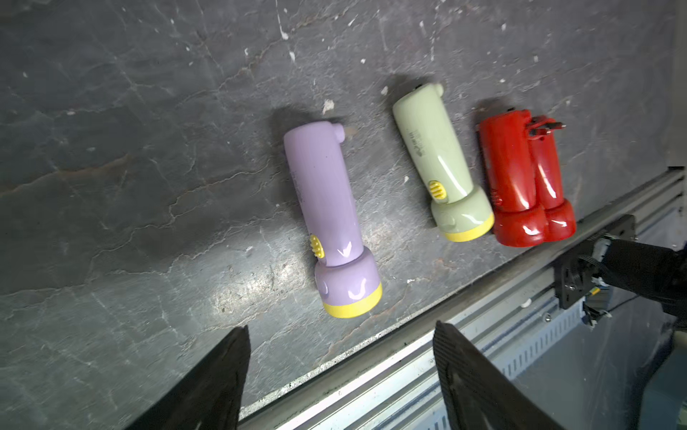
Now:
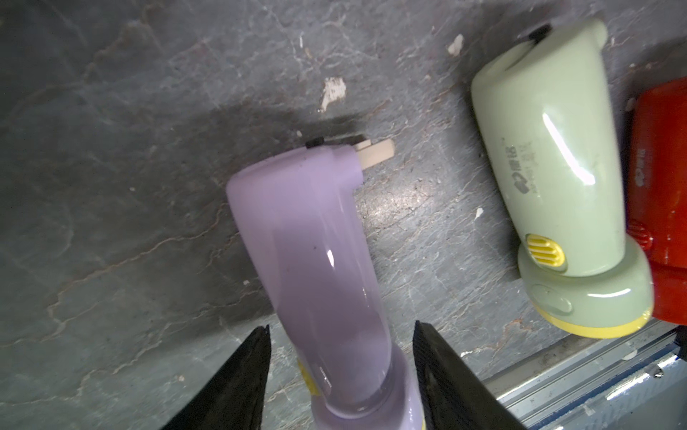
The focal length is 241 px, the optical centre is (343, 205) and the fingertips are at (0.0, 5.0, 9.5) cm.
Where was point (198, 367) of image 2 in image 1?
[242, 262]
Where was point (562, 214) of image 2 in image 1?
[438, 165]
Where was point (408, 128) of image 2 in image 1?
[364, 127]
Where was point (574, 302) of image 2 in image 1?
[455, 218]
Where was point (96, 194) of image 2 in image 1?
[210, 143]
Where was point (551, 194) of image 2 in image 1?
[431, 154]
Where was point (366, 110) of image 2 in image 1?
[343, 116]
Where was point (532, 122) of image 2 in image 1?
[417, 118]
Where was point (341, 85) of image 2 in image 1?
[331, 103]
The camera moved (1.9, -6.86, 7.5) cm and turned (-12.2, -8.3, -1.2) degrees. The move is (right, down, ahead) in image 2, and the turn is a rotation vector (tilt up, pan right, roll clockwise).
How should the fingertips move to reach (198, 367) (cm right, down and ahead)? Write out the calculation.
Match in image 1: (242, 262)
Lens distortion: small
Without the rotation = (242, 262) rotated by (12.2, 8.3, 1.2) degrees = (282, 207)
Disparity in y = 207 - 367 = -160 px
Pixels from centre = 207 - 205 = 2 px
Depth = (focal length · move down - pixels from centre · move ahead) / disparity = (241 · (-6.86) - 2 · 7.5) / (-160) = (-1653.26 - 15) / (-160) = -1668.26 / (-160) = 10.4 cm
Right of the camera ≈ -6.3 cm
Down from the camera ≈ 6.6 cm
From the fingertips = (right, down, depth) - fingertips = (-6.3, 6.6, 10.4) - (0.0, 5.0, 9.5) = (-6.3, 1.6, 0.9) cm
Is that point where the fingertips would close? no
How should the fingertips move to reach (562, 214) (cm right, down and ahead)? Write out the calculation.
Match in image 1: (438, 165)
Lens distortion: small
Without the rotation = (438, 165) rotated by (12.2, 8.3, 1.2) degrees = (491, 107)
Disparity in y = 107 - 214 = -107 px
Pixels from centre = 107 - 205 = -98 px
Depth = (focal length · move down - pixels from centre · move ahead) / disparity = (241 · (-6.86) - (-98) · 7.5) / (-107) = (-1653.26 - (-735)) / (-107) = -918.26 / (-107) = 8.6 cm
Right of the camera = (x - centre x) · depth / focal length = (562 - 343) · 8.6 / 241 = 7.8 cm
Down from the camera = (y - centre y) · depth / focal length = (214 - 205) · 8.6 / 241 = 0.3 cm
From the fingertips = (right, down, depth) - fingertips = (7.8, 0.3, 8.6) - (0.0, 5.0, 9.5) = (7.8, -4.7, -0.9) cm
Is that point where the fingertips would close? no
